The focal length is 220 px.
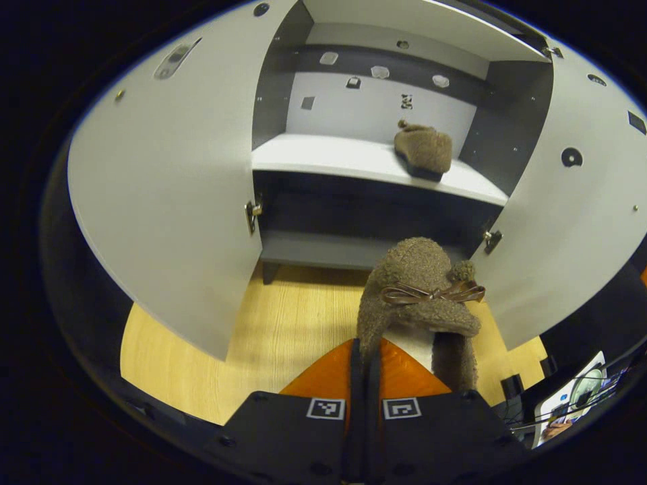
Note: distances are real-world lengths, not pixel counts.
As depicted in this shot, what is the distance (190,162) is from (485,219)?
62.5cm

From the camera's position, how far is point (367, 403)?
2.30 inches

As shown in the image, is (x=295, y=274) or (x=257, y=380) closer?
(x=257, y=380)

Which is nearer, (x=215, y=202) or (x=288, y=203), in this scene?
(x=215, y=202)

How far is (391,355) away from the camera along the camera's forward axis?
99mm

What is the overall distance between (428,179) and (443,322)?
1.085 ft

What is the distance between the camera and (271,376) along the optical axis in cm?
42.3

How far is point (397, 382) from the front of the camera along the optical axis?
0.233 feet

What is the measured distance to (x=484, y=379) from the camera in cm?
36.2

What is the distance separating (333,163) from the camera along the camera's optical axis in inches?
14.63

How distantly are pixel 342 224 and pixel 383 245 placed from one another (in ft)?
0.47

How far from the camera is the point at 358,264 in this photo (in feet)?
1.69

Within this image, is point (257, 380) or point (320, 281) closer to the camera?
point (257, 380)

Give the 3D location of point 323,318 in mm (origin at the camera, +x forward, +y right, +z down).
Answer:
(561, -7, 238)

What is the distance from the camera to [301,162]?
0.37m

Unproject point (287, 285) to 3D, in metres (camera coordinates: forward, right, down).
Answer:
(0.641, -0.113, 0.146)

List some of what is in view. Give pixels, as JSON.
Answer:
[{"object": "shelf", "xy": [331, 153]}]

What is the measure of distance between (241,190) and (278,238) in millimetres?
235
